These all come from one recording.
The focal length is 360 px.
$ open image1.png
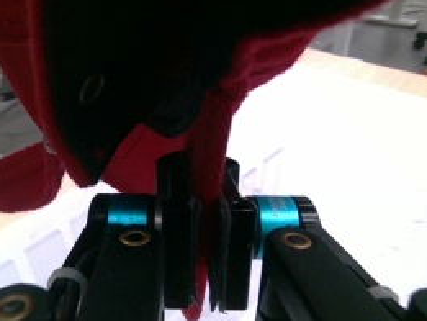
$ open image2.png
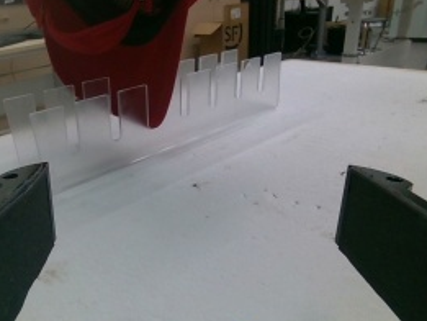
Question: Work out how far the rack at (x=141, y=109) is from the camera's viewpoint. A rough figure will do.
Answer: About 308 mm

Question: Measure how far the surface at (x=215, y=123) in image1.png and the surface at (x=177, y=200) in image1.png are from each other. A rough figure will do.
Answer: About 20 mm

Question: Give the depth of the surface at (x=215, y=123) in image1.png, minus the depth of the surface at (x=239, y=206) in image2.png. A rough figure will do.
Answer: -171 mm

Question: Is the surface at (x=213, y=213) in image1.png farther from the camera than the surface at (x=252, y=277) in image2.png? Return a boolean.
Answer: False

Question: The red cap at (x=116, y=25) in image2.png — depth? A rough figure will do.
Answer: About 277 mm

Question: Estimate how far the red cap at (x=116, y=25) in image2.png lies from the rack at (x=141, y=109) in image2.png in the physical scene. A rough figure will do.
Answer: About 71 mm

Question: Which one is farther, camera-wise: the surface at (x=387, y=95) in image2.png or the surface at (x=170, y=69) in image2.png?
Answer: The surface at (x=387, y=95) in image2.png

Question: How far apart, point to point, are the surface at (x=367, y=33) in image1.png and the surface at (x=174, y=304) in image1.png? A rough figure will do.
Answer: About 2768 mm

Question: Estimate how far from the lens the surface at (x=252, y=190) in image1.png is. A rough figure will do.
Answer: About 317 mm

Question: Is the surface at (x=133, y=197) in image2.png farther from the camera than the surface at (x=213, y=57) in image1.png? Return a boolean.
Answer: True

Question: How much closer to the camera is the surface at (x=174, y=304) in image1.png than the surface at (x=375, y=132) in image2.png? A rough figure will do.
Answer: 298 mm

